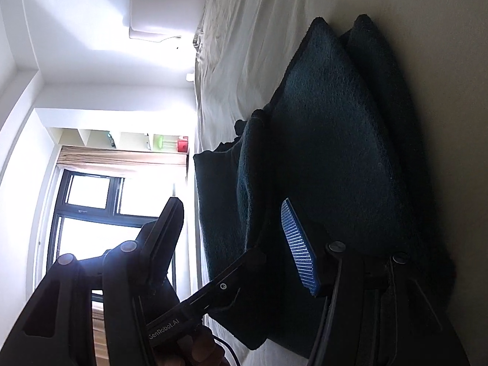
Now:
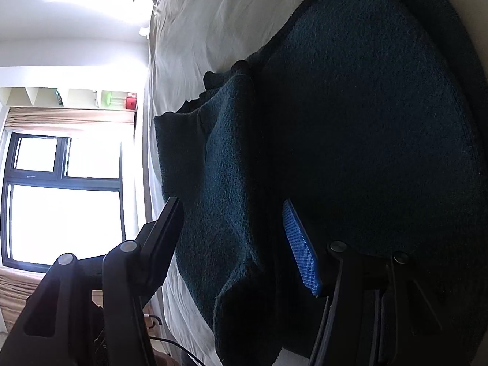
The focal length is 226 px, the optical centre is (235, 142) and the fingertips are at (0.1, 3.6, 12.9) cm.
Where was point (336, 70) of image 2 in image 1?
[310, 114]
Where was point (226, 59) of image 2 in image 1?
[251, 109]
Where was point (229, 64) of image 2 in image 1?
[251, 112]
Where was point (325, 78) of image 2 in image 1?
[305, 122]
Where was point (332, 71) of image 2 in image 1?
[309, 116]
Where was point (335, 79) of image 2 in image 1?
[311, 121]
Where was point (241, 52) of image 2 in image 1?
[260, 103]
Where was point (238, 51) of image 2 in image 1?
[258, 102]
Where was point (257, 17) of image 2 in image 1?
[271, 69]
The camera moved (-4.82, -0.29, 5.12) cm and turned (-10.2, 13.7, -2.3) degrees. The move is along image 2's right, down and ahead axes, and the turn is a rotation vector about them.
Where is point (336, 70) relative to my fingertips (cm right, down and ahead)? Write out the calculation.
Same point in image 1: (310, 114)
Lens distortion: too large to triangulate
Depth ≈ 14.8 cm
Right of the camera ≈ 7.4 cm
Down from the camera ≈ -5.3 cm
Offset = (right, down, depth) − fingertips = (7.4, -5.3, 14.8) − (0.1, 3.6, 12.9) = (7.3, -8.9, 1.9) cm
Between the fingers? no
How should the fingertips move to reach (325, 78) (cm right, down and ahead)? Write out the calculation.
Same point in image 1: (305, 122)
Lens distortion: small
Corrected for the turn = (305, 122) rotated by (10.2, -13.7, 2.3) degrees = (251, 84)
Shift in x = 251 − 325 = -74 px
Pixels from centre = 251 − 235 = 16 px
Depth = (focal length × move right − pixels from centre × move ahead) ÷ shift = (226 × (-4.82) − 16 × 5.12) ÷ (-74) = (-1089.32 − 81.92) ÷ (-74) = -1171.24 ÷ (-74) = 15.8 cm
Right of the camera ≈ 6.9 cm
Down from the camera ≈ -4.9 cm
Offset = (right, down, depth) − fingertips = (6.9, -4.9, 15.8) − (0.1, 3.6, 12.9) = (6.8, -8.5, 2.9) cm
Between the fingers? no
